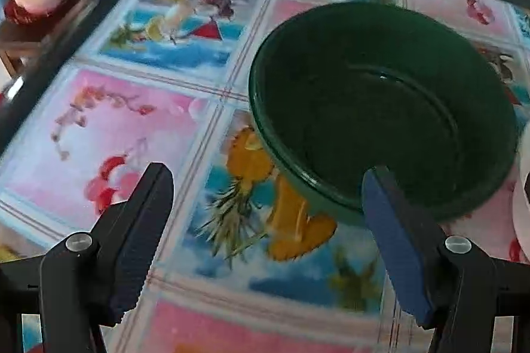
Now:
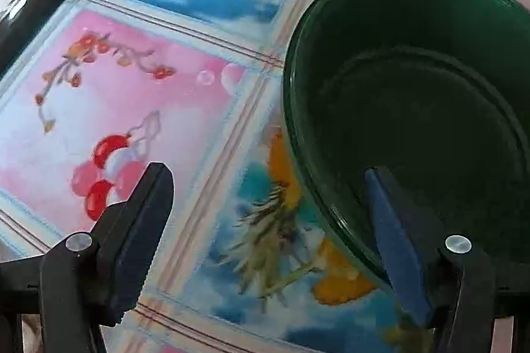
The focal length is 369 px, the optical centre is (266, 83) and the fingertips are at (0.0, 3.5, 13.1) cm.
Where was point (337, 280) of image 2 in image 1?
[286, 242]
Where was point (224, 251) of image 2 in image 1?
[199, 227]
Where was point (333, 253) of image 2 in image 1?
[280, 223]
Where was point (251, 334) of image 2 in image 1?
[223, 286]
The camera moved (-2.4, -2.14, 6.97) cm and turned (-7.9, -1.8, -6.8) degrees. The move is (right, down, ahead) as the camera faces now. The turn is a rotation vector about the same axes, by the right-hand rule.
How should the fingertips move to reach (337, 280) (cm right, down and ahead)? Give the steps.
Same point in image 1: (286, 242)
Lens distortion: too large to triangulate
Depth ≈ 14.6 cm
Right of the camera ≈ 3.2 cm
Down from the camera ≈ 8.8 cm
From the fingertips = (right, down, depth) − fingertips = (3.2, 8.8, 14.6) − (0.0, 3.5, 13.1) = (3.2, 5.3, 1.5) cm
Between the fingers? no
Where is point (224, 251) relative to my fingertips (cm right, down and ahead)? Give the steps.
Same point in image 1: (199, 227)
Lens distortion: large, but it mostly cancels out here
With the camera's turn undone = (199, 227) rotated by (7.9, 1.8, 6.8) degrees = (201, 163)
Shift in y = 163 − 251 = -88 px
Pixels from centre = 163 − 83 = 80 px
Depth = (focal length × move down − pixels from centre × move ahead) / shift = (369 × (-2.14) − 80 × 6.97) / (-88) = (-789.66 − 557.6) / (-88) = -1347.26 / (-88) = 15.3 cm
Right of the camera ≈ -1.9 cm
Down from the camera ≈ 7.6 cm
From the fingertips = (right, down, depth) − fingertips = (-1.9, 7.6, 15.3) − (0.0, 3.5, 13.1) = (-1.9, 4.1, 2.2) cm
Between the fingers? no
